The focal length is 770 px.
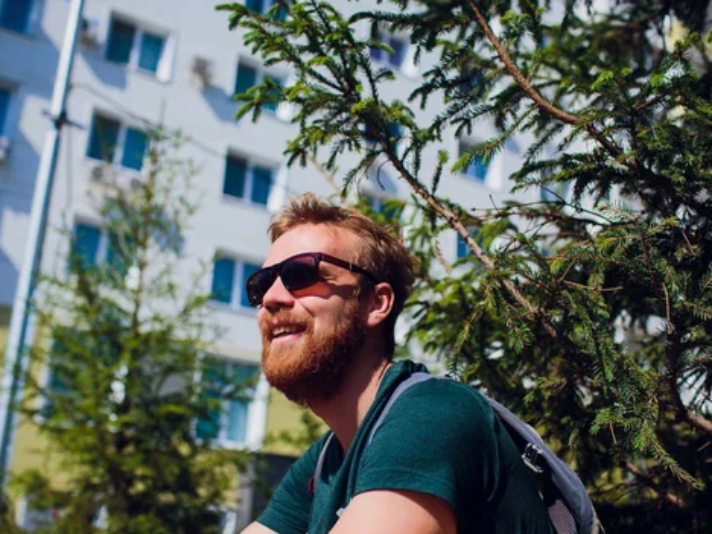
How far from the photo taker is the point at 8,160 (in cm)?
1695

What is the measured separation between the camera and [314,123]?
3226 mm

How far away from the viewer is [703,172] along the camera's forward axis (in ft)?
8.58

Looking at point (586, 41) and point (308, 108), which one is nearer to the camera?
point (308, 108)

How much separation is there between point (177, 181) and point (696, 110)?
14.3m

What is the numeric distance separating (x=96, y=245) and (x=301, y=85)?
50.5ft

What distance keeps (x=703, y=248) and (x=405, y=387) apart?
1.39 meters

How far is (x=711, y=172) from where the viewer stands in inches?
106

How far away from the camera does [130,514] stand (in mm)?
7840

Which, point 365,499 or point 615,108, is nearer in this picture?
point 365,499

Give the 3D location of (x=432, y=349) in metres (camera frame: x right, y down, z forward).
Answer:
(0.37, 0.39, 3.69)

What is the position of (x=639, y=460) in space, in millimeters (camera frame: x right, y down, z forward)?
(1119, 762, 3030)

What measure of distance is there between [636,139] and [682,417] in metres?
0.93

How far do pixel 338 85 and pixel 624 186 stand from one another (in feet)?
3.92

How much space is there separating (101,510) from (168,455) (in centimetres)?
84

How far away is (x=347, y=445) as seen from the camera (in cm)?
232

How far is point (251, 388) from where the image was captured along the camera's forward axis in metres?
9.57

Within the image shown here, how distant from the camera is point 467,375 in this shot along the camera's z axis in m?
2.98

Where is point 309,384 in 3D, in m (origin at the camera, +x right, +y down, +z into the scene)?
(-0.14, 0.34, 2.28)

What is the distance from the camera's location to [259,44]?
3325 mm

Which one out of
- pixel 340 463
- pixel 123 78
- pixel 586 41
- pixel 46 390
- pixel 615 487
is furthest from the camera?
pixel 123 78

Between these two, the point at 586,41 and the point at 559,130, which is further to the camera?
the point at 586,41

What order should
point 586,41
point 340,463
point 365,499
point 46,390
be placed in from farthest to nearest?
point 46,390
point 586,41
point 340,463
point 365,499
